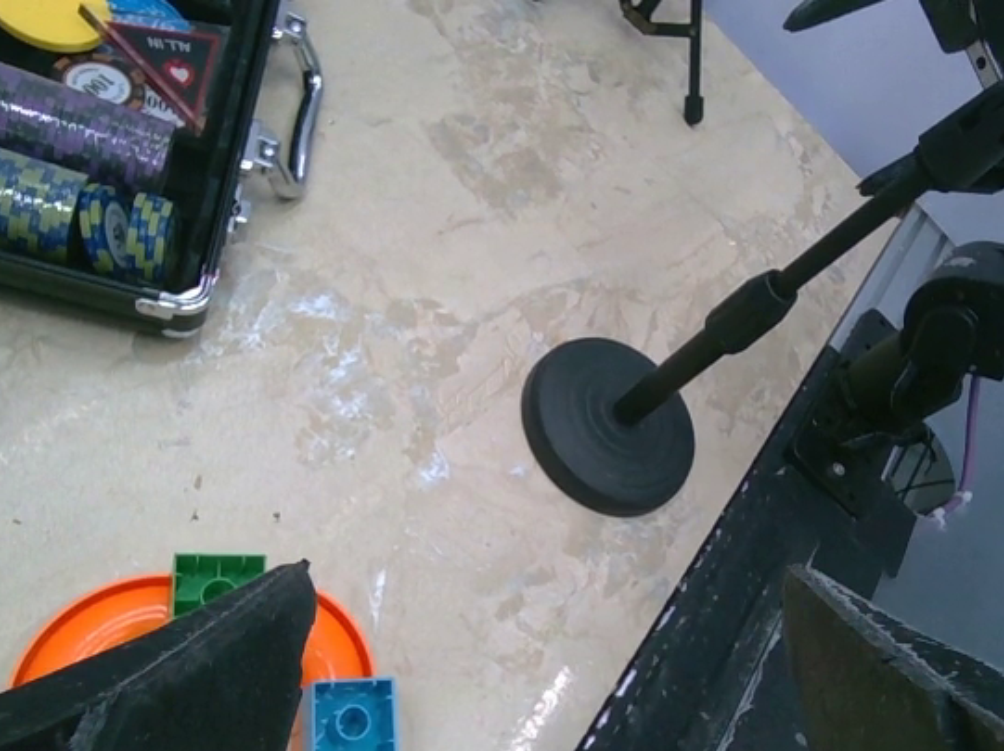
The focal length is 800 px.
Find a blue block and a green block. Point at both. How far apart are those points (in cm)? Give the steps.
Blue block: at (349, 705), depth ≈ 29.7 cm
Green block: at (208, 573), depth ≈ 30.0 cm
Difference in the image plane ≈ 7.3 cm
Depth difference = 30.0 − 29.7 = 0.3 cm
Straight-line distance = √(difference in the image plane² + depth difference²) = √(7.3² + 0.3²) = 7.3 cm
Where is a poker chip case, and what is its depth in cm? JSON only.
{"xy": [71, 217], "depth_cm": 31.2}
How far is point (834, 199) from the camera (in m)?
0.716
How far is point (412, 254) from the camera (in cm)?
44.8
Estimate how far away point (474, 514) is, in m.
0.401
